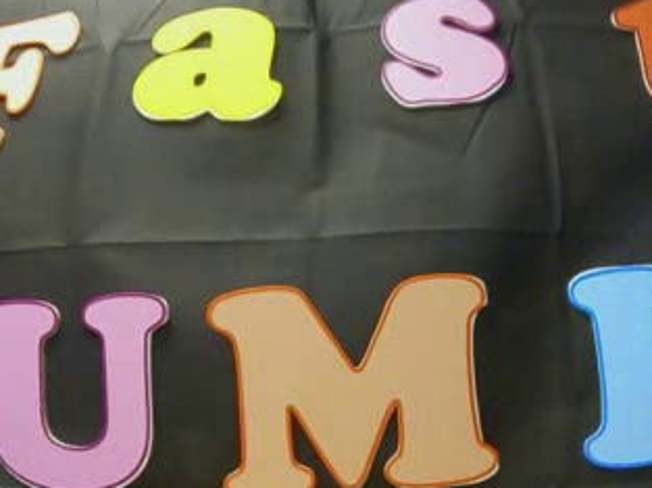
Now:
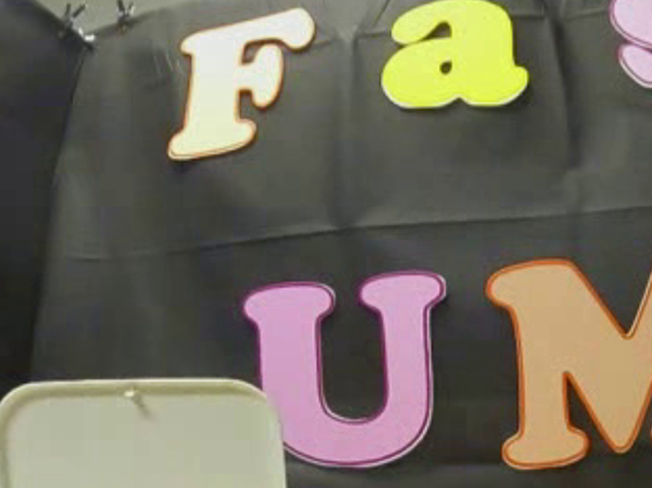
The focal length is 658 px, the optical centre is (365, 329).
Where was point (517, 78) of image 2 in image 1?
[270, 92]
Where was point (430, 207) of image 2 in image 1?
[163, 225]
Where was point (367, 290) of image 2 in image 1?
[90, 311]
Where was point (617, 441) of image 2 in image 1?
[347, 478]
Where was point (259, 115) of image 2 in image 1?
[9, 122]
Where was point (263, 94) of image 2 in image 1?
[17, 100]
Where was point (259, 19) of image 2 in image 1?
[29, 22]
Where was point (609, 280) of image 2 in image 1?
[341, 309]
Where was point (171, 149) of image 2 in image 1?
out of view
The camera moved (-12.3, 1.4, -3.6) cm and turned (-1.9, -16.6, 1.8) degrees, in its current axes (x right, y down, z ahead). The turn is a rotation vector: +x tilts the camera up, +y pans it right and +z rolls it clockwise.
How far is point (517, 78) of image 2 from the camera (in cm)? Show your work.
Same point in image 1: (270, 92)
Lens distortion: too large to triangulate
Depth by eye ≈ 90.2 cm
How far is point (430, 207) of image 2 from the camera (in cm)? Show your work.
Same point in image 1: (163, 225)
Lens distortion: too large to triangulate
Depth by eye ≈ 92.5 cm
